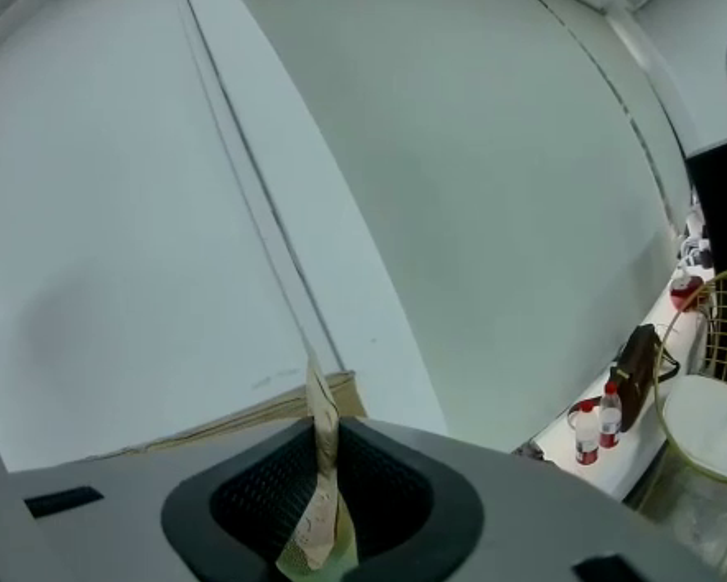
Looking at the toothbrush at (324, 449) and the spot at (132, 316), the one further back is the spot at (132, 316).
